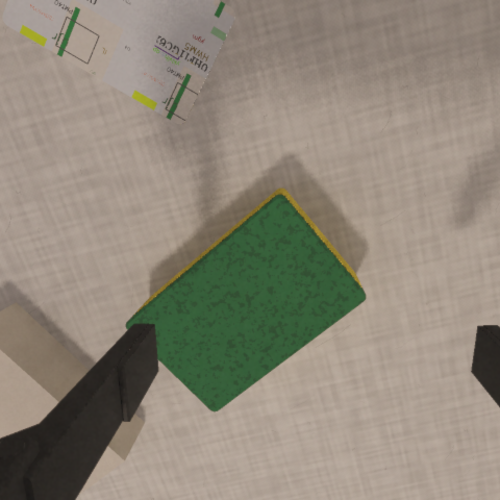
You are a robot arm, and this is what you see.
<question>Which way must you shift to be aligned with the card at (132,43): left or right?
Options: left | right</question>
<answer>left</answer>
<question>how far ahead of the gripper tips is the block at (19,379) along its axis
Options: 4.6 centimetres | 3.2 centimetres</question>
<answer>4.6 centimetres</answer>
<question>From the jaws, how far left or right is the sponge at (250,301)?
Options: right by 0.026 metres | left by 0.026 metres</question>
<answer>left by 0.026 metres</answer>
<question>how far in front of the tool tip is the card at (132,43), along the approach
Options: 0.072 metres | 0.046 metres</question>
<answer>0.072 metres</answer>
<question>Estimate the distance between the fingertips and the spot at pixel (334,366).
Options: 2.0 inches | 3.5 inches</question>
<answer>3.5 inches</answer>
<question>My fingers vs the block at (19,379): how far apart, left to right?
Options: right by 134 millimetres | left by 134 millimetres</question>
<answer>left by 134 millimetres</answer>
